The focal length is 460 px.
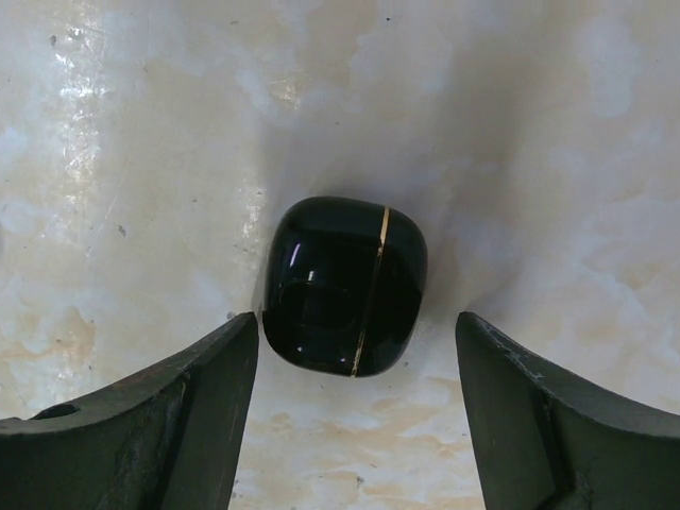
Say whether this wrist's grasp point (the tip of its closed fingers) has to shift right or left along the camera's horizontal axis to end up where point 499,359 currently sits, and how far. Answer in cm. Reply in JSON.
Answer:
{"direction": "right", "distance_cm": 3.0}

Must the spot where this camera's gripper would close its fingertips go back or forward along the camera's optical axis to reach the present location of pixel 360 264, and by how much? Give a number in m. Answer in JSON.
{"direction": "back", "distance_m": 0.029}

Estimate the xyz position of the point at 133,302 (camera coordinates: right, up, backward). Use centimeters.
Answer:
(-6.9, -1.6, -15.7)

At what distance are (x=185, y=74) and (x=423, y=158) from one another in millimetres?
69

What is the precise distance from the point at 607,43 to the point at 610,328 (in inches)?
3.44

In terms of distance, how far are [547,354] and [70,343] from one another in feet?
0.544

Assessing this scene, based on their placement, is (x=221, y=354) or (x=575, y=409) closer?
(x=575, y=409)

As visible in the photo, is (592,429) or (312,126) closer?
(592,429)

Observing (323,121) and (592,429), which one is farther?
(323,121)

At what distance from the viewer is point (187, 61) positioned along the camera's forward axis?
0.126m

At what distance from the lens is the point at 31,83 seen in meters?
0.133

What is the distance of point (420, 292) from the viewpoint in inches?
4.94

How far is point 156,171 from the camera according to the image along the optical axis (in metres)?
0.139

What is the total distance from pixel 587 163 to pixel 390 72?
0.061 meters

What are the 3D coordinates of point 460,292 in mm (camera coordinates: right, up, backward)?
(39, -12, -145)

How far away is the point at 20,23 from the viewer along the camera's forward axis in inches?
5.00

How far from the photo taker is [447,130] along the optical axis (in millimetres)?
126

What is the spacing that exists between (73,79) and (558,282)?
0.154 meters

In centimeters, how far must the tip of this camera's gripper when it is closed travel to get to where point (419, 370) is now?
3.0

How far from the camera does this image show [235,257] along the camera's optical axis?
0.148 metres

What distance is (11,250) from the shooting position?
154mm

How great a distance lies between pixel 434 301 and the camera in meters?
0.147

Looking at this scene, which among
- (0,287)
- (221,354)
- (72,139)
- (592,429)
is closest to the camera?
(592,429)

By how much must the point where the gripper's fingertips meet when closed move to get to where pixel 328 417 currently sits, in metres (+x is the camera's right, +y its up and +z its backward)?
(-0.010, -0.038, -0.020)

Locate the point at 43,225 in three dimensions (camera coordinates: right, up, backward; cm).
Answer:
(-9.3, 0.9, -14.9)

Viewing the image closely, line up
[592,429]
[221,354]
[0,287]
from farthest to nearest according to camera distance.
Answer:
[0,287], [221,354], [592,429]

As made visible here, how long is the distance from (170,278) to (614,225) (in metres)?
0.140
